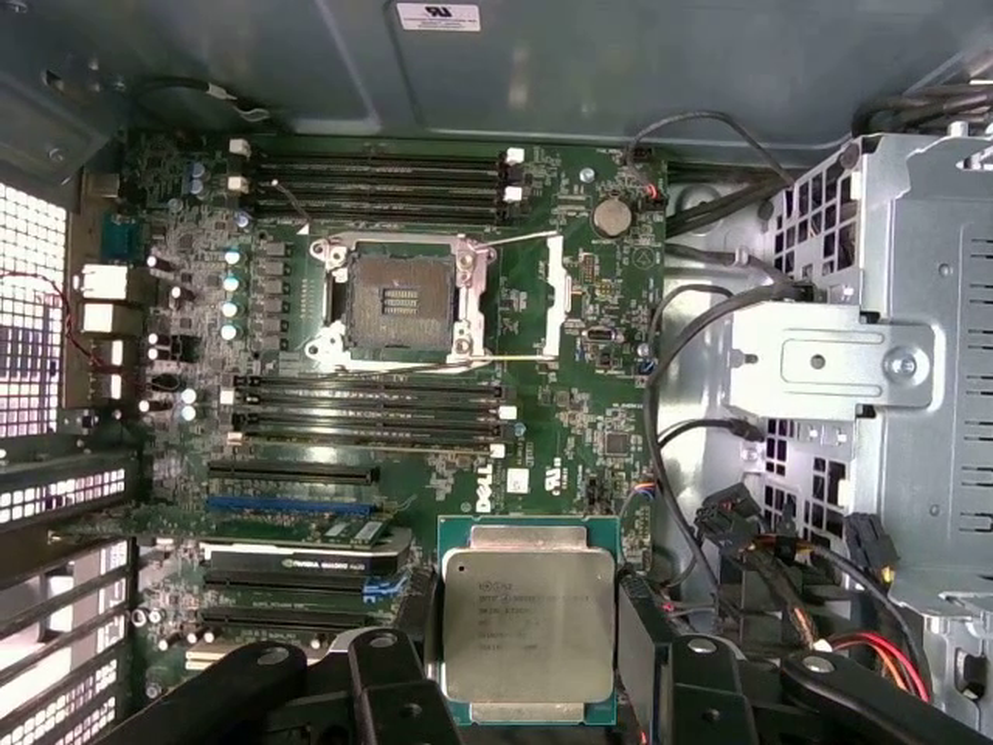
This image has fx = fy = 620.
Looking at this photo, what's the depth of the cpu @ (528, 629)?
About 15 centimetres

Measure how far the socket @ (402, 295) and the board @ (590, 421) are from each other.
About 12 centimetres

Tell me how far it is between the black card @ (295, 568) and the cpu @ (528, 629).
About 15 centimetres

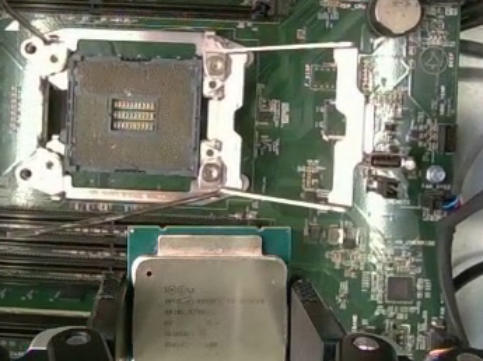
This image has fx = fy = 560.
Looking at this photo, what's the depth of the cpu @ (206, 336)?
About 15 centimetres

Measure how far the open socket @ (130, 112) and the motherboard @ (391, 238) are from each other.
About 13 centimetres

